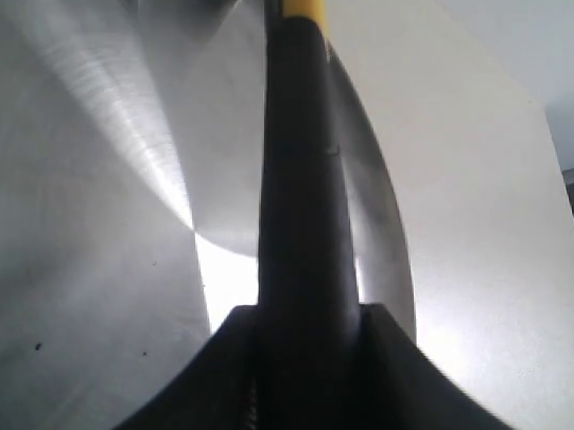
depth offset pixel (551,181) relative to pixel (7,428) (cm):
56.6
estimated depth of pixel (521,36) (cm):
59.4
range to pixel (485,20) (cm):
56.3
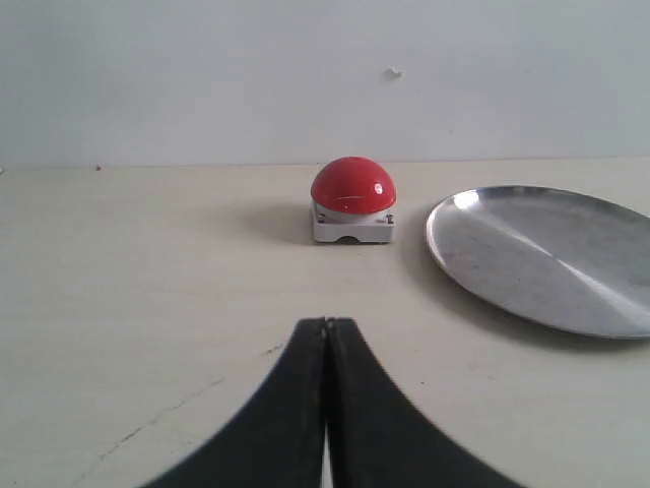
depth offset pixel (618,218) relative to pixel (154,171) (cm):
-15.8
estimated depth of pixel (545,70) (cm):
70.5
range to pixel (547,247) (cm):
52.9
